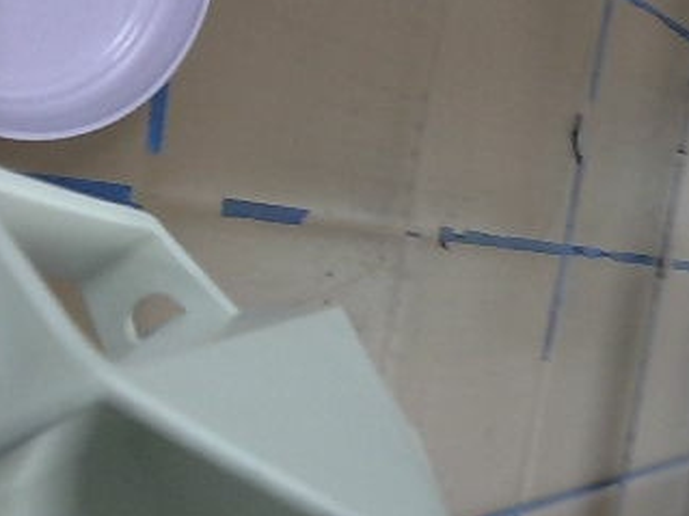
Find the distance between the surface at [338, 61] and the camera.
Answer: 59.9 centimetres
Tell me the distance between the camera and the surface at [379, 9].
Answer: 61.9 centimetres
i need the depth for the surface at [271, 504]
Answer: 17.1 centimetres
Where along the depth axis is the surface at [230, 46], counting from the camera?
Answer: 52.9 centimetres
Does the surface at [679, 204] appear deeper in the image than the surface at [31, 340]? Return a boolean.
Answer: True
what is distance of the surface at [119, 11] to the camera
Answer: 46.3 centimetres
